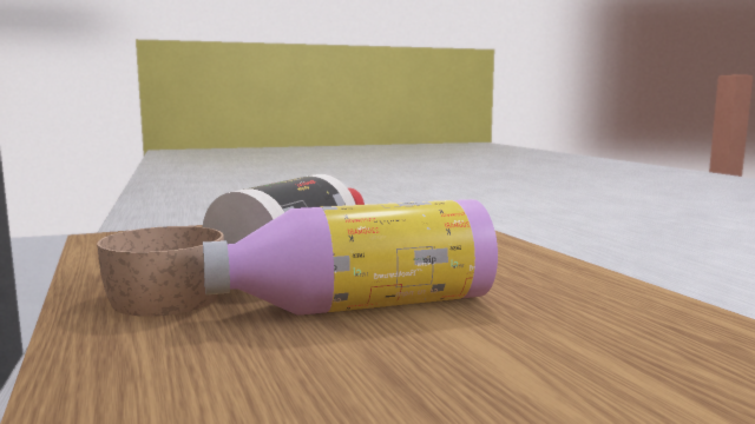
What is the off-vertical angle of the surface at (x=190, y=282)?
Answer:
Approx. 6 degrees.
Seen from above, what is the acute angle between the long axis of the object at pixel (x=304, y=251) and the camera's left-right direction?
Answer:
Approx. 17 degrees.
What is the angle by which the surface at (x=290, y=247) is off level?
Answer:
Approx. 63 degrees.
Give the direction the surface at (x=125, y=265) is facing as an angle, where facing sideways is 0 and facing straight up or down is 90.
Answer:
Approx. 1 degree.
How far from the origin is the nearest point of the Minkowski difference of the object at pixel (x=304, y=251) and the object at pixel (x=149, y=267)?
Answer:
Approx. 5 mm.
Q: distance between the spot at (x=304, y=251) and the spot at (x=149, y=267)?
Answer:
Approx. 94 mm.
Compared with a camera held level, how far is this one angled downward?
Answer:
Approx. 10 degrees.
